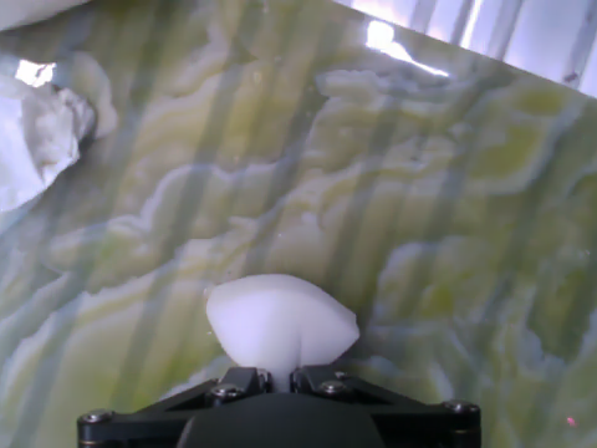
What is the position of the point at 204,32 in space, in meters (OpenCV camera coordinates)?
(-0.046, -0.093, 0.273)

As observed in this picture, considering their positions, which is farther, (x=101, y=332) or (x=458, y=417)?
(x=101, y=332)

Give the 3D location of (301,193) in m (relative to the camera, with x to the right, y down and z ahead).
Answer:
(0.002, -0.015, 0.278)

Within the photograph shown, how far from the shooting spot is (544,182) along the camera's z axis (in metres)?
0.280

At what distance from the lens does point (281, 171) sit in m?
0.278

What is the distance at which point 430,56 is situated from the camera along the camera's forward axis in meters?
0.276

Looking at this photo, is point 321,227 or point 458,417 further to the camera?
point 321,227

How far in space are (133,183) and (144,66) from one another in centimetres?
5.7

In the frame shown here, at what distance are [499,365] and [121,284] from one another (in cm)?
19.3

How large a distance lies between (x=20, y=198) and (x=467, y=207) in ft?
0.689

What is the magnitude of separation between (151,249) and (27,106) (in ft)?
0.281

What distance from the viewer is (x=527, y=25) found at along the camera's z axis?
0.906 feet

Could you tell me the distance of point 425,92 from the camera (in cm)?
27.7

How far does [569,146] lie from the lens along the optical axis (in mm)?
279

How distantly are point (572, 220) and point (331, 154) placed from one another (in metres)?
0.123

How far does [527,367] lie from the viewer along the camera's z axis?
0.932 ft

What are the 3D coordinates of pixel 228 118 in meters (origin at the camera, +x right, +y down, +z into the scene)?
(-0.035, -0.052, 0.276)

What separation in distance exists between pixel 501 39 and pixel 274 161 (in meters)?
0.126

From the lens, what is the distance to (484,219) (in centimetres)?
28.0

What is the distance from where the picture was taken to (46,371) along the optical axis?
280 mm

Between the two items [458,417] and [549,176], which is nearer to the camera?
[458,417]
